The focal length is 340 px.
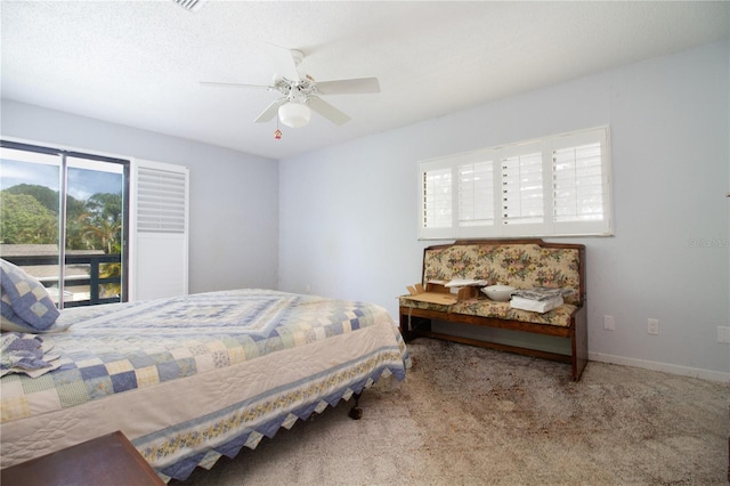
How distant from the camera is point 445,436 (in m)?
1.72

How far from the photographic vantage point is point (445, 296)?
3068 millimetres

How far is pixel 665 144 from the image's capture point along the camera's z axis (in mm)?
2586

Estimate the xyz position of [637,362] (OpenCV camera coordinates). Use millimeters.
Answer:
(2107, 923, 2654)

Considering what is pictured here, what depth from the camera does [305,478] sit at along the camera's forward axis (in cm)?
141

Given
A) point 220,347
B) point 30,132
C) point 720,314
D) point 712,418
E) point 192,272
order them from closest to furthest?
point 220,347 < point 712,418 < point 720,314 < point 30,132 < point 192,272

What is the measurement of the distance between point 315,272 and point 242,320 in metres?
3.30

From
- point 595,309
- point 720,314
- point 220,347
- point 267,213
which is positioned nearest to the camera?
point 220,347

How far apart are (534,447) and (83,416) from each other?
5.87 feet

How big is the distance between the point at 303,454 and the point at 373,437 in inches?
13.8

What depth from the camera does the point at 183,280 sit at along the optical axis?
4285mm

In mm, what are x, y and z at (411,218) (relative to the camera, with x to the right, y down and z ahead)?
(538, -286, 3992)

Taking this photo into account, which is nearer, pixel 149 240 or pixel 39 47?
pixel 39 47

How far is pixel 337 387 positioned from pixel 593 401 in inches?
62.9

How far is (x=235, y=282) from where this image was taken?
4969 millimetres

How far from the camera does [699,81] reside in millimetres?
2480

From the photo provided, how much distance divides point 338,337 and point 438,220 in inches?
92.6

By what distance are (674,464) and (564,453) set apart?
0.43 metres

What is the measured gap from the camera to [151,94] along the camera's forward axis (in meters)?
3.17

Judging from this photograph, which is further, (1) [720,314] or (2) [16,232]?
(2) [16,232]

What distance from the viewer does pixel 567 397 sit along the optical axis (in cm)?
214

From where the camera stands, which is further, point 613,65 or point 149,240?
point 149,240

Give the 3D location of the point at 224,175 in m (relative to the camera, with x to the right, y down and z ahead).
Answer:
(-1.99, -0.96, 4.85)
